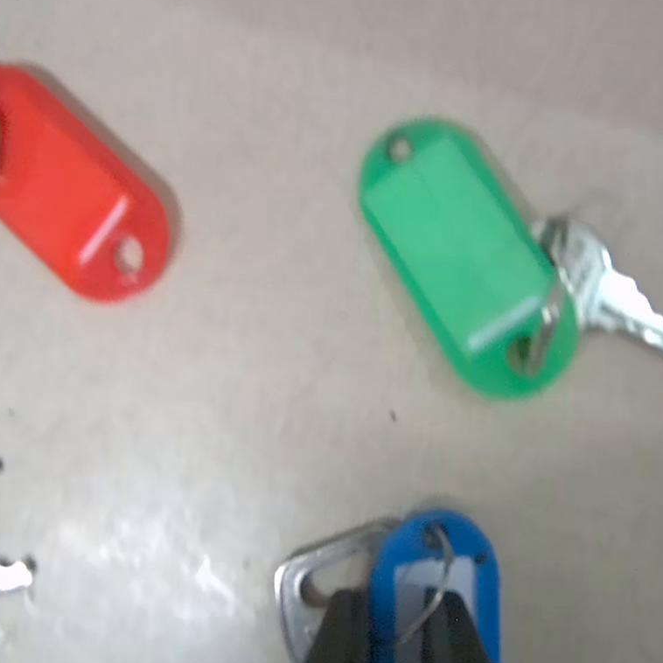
Query: Turning the picture 90 degrees clockwise into portrait, which half would hold the green-tagged key at 479,277, the bottom or top?
Result: Bottom.
Query: If someone pokes the left side of the red-tagged key at 66,194 from the camera's perspective, does it slide farther or closer with respect to the green-tagged key at 479,277?
Result: Closer.
